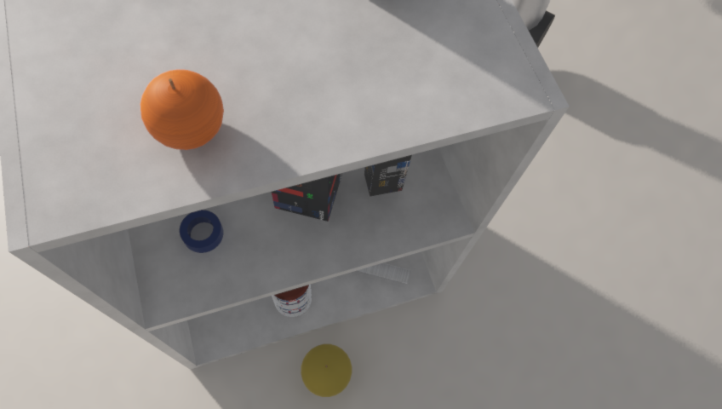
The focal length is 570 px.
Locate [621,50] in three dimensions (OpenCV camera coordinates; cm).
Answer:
(58.7, -34.7, 129.4)

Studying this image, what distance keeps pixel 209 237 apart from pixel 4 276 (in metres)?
0.537

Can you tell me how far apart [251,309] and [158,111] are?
2.097 ft

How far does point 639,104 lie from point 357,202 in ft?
2.608

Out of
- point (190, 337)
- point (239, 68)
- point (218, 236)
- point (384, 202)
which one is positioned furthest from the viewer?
point (190, 337)

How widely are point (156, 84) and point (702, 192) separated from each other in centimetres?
112.1

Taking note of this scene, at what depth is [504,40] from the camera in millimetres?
521

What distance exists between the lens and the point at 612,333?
1.030 meters

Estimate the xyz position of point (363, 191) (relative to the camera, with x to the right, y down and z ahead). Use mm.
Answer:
(4, -18, 777)

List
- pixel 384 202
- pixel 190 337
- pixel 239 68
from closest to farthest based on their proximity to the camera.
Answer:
pixel 239 68 → pixel 384 202 → pixel 190 337

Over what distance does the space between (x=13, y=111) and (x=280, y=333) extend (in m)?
0.617

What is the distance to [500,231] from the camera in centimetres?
109.9

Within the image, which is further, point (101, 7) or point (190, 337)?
point (190, 337)

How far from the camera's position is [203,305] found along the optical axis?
27.68 inches

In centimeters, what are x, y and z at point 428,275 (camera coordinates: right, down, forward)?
(12.3, 12.9, 104.1)

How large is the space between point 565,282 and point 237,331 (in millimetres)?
601

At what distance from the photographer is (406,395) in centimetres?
96.8

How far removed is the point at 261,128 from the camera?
470mm

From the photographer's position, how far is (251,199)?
76.3 centimetres

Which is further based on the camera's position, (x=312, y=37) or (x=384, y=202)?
(x=384, y=202)

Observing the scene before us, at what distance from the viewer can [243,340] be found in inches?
38.46

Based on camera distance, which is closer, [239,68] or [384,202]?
[239,68]

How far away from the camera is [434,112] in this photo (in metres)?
0.485
